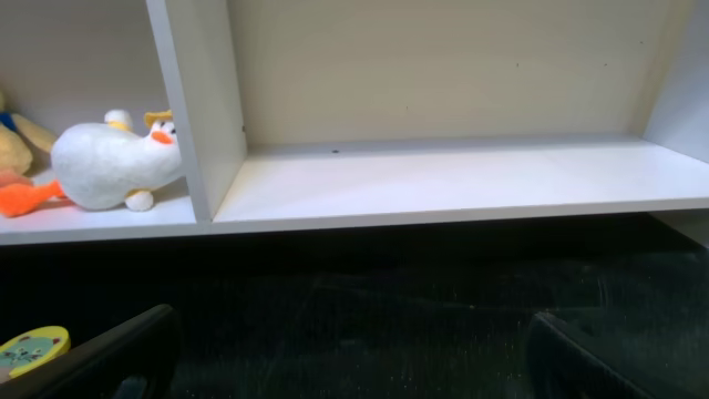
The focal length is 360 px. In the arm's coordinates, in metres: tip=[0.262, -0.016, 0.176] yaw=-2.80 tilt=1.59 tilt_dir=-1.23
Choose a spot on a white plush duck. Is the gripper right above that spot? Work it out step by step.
White plush duck: at (112, 164)
Where the gripper would land: below the picture
Offset right in the picture ≈ -0.207 m
Offset up in the picture ≈ 0.204 m
Picture right, in the arm's axes = (cos(yaw), sin(yaw)) = (cos(-2.80), sin(-2.80)) = (-0.942, -0.335)
Picture up, in the arm's axes = (-sin(yaw), cos(yaw)) = (0.335, -0.942)
Move = offset right × picture right + offset up × picture up = -0.207 × (-0.942, -0.335) + 0.204 × (0.335, -0.942) = (0.263, -0.123) m
New position = tip + move = (0.262, -0.016) + (0.263, -0.123) = (0.525, -0.139) m
Distance to move = √(0.263² + (-0.123)²) = 0.290 m
Lined up (within 0.02 m)? 0.290 ≥ 0.02, so no
